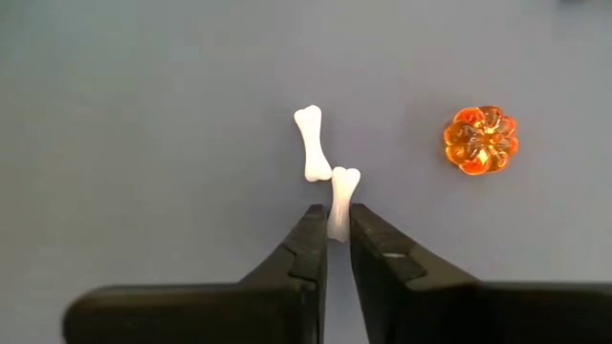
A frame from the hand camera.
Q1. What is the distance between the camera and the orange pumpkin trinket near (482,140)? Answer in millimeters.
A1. The depth is 101 mm.

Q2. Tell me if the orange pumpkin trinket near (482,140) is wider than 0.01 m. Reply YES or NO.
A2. YES

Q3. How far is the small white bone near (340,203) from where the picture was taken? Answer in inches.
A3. Around 4.1 in.

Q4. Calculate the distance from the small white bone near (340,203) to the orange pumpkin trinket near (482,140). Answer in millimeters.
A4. Looks like 50 mm.

